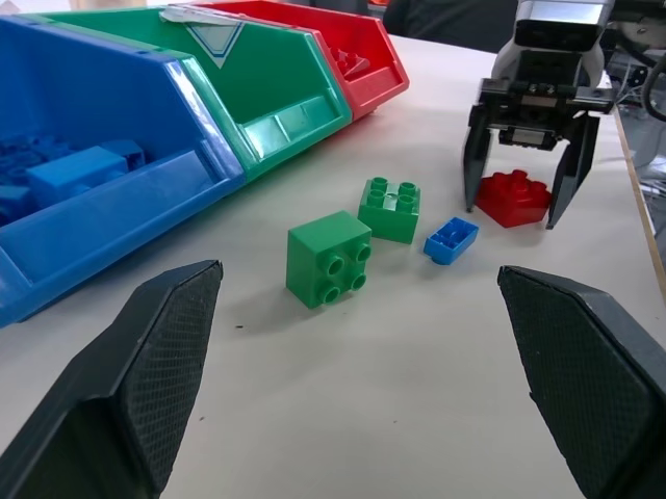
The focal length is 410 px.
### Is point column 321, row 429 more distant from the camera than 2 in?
Yes

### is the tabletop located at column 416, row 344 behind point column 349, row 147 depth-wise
No

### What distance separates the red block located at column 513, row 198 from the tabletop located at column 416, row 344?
~4.9 in

